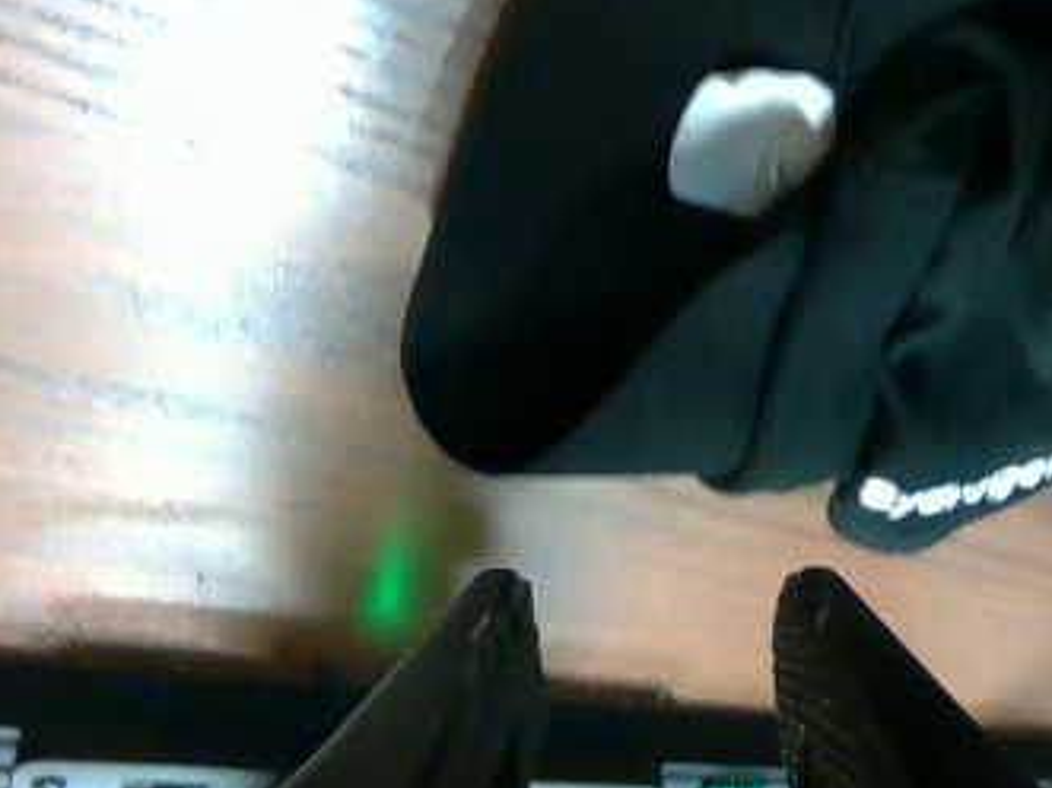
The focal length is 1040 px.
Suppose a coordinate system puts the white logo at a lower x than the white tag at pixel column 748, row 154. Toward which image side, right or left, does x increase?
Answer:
left
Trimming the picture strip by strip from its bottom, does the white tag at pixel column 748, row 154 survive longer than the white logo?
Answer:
yes
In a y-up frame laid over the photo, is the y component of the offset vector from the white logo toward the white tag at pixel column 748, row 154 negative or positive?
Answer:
positive
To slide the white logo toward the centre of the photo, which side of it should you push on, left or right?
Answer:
right
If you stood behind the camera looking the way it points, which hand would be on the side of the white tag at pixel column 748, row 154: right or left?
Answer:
right
